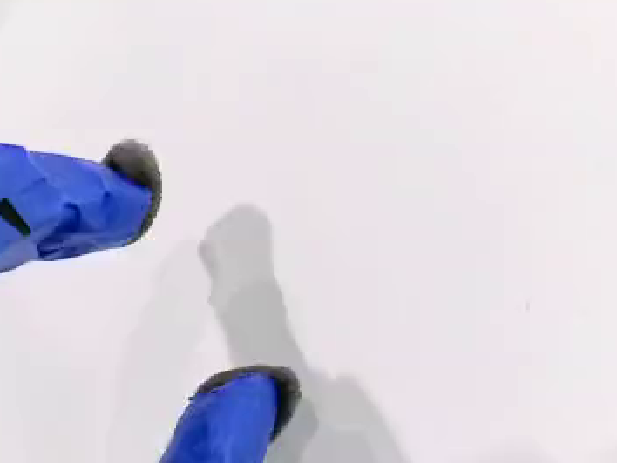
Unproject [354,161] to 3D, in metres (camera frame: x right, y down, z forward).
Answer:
(0.009, -0.013, 0.146)

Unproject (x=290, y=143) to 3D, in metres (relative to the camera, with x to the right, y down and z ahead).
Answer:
(-0.004, -0.017, 0.156)

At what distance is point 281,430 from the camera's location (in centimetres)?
16.1

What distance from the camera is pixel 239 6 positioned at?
0.531ft

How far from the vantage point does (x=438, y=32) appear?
133 millimetres

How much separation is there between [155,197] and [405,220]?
67 millimetres

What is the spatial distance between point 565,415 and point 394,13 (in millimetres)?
73

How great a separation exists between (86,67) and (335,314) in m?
0.09

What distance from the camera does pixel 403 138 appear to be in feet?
0.46

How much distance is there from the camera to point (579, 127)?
0.385 feet

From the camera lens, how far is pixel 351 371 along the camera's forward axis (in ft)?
0.49

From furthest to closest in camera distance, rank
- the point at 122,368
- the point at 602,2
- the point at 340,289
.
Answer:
the point at 122,368
the point at 340,289
the point at 602,2

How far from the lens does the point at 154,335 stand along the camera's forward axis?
18.8cm

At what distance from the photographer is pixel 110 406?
20.0 cm

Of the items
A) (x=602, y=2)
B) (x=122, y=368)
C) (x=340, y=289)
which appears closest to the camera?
(x=602, y=2)

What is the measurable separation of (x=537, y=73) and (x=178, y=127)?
0.273 feet

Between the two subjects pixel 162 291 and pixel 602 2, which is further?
pixel 162 291

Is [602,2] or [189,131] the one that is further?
[189,131]

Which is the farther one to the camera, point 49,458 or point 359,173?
point 49,458

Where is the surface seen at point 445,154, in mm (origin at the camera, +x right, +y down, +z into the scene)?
(23, -13, 133)

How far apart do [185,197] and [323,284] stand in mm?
43

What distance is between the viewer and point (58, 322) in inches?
8.47
